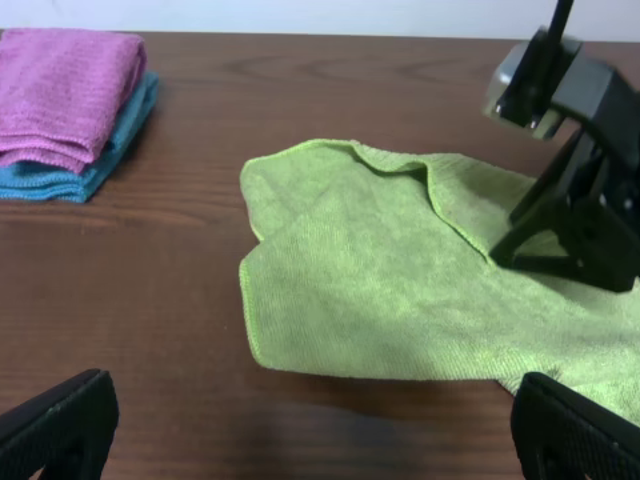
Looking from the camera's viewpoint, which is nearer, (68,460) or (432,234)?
(68,460)

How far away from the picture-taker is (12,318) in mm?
251

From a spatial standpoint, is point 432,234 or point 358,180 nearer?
point 432,234

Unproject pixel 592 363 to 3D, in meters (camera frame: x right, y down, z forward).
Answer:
(0.157, 0.071, 0.250)

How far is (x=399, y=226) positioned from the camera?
0.31 m

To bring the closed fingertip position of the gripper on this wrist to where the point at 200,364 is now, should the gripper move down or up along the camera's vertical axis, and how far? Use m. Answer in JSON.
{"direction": "down", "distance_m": 0.035}

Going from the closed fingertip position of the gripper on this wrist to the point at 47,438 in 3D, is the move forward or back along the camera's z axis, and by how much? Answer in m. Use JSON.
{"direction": "back", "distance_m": 0.024}

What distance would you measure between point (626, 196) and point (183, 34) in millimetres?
520

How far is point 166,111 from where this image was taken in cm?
41.6

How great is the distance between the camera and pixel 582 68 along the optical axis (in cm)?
20.7

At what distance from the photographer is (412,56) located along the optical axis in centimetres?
53.2

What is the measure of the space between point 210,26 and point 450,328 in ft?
1.64

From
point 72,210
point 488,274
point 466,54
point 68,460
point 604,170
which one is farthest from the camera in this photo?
point 466,54

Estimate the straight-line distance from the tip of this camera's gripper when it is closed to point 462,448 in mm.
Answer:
159

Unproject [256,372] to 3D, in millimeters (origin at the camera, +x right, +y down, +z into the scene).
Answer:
(-35, 73, 237)

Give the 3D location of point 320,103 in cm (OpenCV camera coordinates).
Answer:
(0.0, -14.0, 44.3)

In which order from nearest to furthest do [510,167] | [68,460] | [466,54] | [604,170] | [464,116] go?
[68,460], [604,170], [510,167], [464,116], [466,54]

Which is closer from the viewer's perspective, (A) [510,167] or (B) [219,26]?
(A) [510,167]

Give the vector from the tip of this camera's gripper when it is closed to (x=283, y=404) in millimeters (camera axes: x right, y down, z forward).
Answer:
(-16, 53, 131)

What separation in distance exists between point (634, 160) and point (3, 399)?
33.4cm

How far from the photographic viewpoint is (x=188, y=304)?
0.870 feet

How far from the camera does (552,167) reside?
10.16 inches

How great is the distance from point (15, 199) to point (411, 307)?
301mm

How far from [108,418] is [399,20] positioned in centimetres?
61.7

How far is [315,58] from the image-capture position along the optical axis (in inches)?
20.22

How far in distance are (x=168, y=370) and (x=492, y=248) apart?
221mm

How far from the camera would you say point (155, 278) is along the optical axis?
0.28 meters
